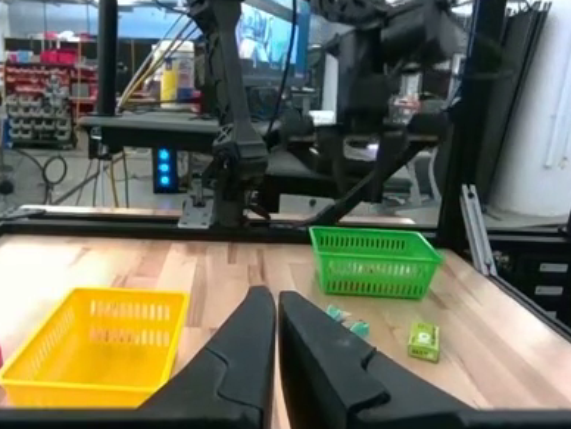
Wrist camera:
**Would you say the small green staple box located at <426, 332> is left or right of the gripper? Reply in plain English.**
My answer: right.

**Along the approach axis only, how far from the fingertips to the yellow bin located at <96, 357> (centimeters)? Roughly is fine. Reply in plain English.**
27 centimetres ahead.

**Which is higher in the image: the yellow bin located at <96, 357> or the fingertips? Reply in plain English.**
The fingertips are higher in the image.

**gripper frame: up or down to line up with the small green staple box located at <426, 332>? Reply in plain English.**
For pointing at the small green staple box located at <426, 332>, the required vertical shift in the tool frame is down.

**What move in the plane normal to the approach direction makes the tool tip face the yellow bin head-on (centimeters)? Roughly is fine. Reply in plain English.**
14 centimetres to the left and 20 centimetres down, then it's aligned.

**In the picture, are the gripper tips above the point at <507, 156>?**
No.

